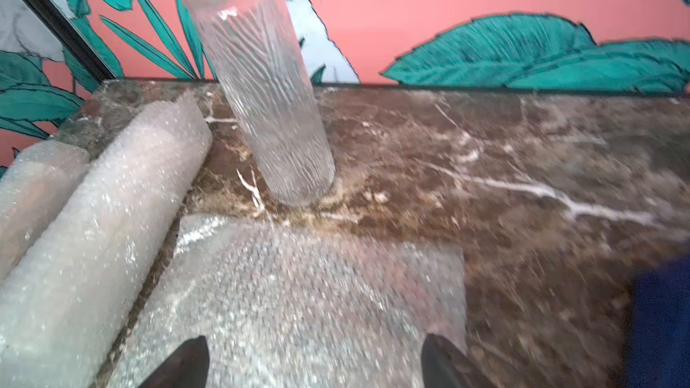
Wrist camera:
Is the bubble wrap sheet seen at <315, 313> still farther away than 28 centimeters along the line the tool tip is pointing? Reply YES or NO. NO.
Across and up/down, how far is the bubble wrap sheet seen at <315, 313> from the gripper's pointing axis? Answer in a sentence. The gripper should go 0.3 centimeters to the right and 11.1 centimeters down.
